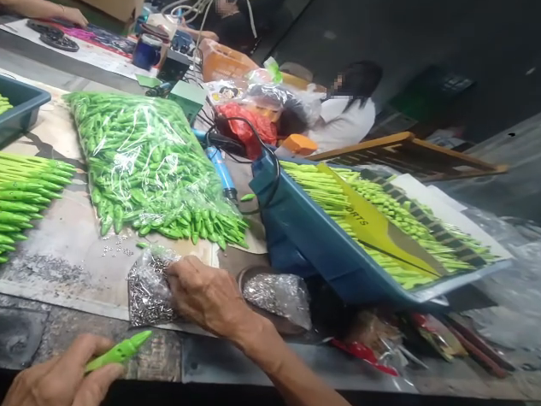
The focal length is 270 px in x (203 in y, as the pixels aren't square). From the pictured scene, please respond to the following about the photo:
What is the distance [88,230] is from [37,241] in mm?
64

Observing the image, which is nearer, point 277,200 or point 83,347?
point 83,347

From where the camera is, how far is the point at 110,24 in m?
1.040

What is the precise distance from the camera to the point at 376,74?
1.558 metres

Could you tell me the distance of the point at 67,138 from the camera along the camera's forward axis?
39.3cm

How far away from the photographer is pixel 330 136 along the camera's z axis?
63.77 inches

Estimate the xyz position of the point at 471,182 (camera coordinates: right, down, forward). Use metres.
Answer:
(0.776, -0.122, 1.517)

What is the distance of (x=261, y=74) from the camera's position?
3.389ft

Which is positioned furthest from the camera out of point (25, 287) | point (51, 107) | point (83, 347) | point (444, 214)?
point (444, 214)

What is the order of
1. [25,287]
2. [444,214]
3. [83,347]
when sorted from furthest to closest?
[444,214]
[25,287]
[83,347]

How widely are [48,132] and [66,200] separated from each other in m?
0.208

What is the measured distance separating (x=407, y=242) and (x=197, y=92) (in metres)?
0.644

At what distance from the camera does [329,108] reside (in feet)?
5.217

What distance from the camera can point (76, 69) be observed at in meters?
0.621

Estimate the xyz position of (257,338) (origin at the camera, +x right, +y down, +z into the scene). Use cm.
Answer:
(-1.4, 16.5, 26.8)

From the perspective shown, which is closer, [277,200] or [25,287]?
[25,287]

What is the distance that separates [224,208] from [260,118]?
21.32 inches

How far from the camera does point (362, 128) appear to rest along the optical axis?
167.7cm

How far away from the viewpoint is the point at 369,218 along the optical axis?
1.592 ft

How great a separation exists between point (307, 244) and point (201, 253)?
14.6 cm

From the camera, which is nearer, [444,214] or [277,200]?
[277,200]

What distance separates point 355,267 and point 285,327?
142mm

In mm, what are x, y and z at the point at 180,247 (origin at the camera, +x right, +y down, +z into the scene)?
(-128, 88, 385)
